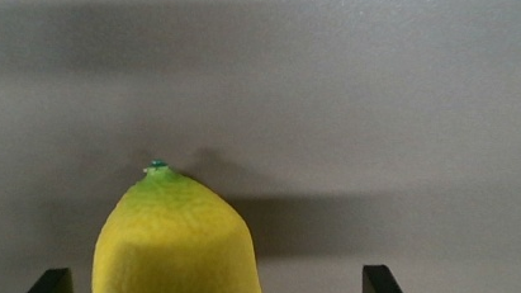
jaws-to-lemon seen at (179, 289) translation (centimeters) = left: 1.2 / down: 0.1 / back: 0.8
